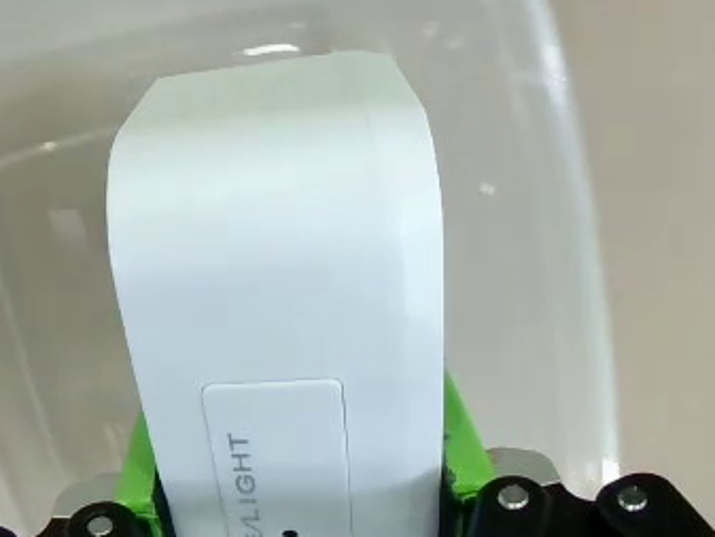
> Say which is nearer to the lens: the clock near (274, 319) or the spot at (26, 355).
The clock near (274, 319)
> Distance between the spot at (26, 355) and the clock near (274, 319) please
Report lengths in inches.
7.3 inches
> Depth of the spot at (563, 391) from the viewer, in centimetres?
32.3 centimetres
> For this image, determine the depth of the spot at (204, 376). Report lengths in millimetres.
109 millimetres
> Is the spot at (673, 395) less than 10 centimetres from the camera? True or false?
False
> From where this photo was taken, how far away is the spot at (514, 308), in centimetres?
30.6 centimetres
